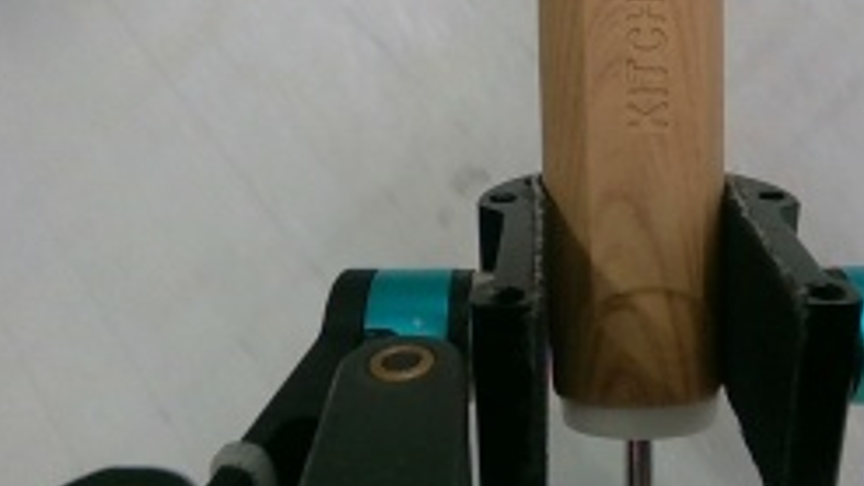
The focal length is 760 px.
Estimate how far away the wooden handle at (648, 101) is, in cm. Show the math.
True span ≈ 2.3 cm
Edge pixels: (543, 101), (718, 101)
Apparent span = 718 − 543 = 175 px
Depth = focal length × true span / apparent span = 760 × 2.3 / 175 = 10.0 cm
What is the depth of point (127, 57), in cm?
21.0
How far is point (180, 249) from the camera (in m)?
0.186
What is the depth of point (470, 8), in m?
0.186
